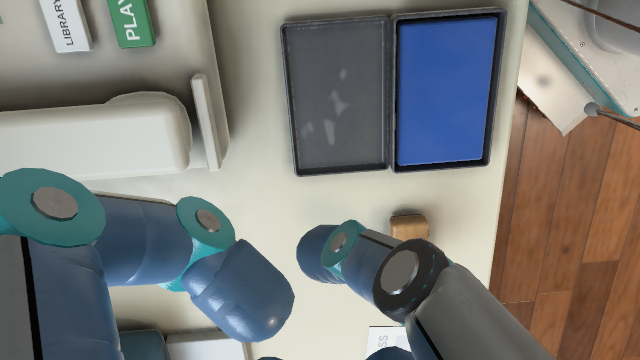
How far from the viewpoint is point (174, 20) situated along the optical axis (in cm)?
24.5

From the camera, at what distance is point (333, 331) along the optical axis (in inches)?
16.26

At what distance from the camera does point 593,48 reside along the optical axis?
2.839ft

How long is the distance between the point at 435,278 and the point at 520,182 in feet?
4.35

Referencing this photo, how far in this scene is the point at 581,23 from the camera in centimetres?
84.2

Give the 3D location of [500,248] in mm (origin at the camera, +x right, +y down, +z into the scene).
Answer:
(569, 216, 1375)

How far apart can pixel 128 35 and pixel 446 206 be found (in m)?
0.26

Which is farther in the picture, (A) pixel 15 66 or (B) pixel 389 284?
(A) pixel 15 66

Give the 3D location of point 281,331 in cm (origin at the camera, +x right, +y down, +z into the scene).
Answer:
(-3.6, 14.2, 41.0)

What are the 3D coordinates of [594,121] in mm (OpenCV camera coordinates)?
(751, -160, 1194)

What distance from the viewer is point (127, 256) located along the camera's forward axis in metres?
0.07

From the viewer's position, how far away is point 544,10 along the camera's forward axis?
0.83 metres

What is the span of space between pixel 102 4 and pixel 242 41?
85 mm

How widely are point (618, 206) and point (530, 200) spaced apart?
0.28 metres

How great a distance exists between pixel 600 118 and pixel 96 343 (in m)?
1.40

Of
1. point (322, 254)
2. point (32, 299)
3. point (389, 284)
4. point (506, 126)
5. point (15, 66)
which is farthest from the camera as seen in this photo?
point (506, 126)

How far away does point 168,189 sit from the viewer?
0.34 metres

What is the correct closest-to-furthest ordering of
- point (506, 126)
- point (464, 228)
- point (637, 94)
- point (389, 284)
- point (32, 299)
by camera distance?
point (32, 299)
point (389, 284)
point (506, 126)
point (464, 228)
point (637, 94)

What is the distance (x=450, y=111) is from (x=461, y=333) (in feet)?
0.87

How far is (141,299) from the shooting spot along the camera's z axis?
38.5cm

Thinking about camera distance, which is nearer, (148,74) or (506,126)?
(148,74)

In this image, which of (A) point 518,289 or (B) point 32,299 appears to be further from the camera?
(A) point 518,289

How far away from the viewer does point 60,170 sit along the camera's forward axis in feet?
0.82
